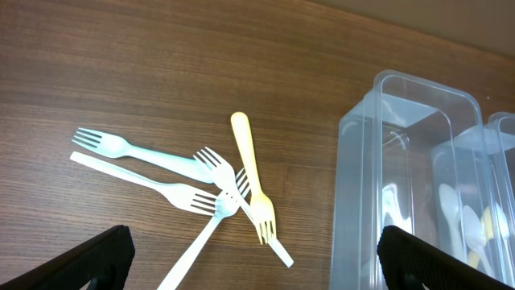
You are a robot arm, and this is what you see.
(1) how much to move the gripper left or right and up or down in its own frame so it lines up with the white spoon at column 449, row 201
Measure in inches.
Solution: 10.0 inches right; 5.7 inches down.
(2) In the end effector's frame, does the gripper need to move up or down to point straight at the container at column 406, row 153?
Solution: Down.
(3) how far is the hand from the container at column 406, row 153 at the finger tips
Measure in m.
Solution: 0.352 metres.
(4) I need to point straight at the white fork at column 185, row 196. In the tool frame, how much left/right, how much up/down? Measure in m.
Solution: 0.079 metres left; 0.105 metres down.
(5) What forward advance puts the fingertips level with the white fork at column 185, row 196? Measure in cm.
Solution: 16.4 centimetres.
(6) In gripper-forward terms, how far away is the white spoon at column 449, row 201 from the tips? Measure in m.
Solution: 0.204 metres.
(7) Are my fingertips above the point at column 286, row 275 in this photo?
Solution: Yes.
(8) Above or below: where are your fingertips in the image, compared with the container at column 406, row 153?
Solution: Below.
